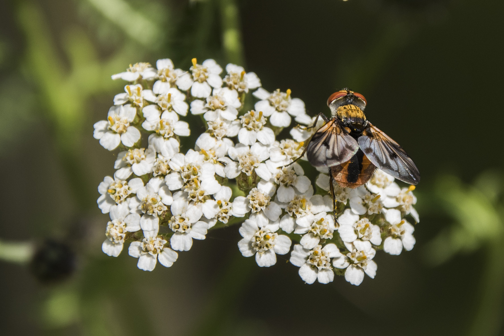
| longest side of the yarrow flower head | 3.1cm |
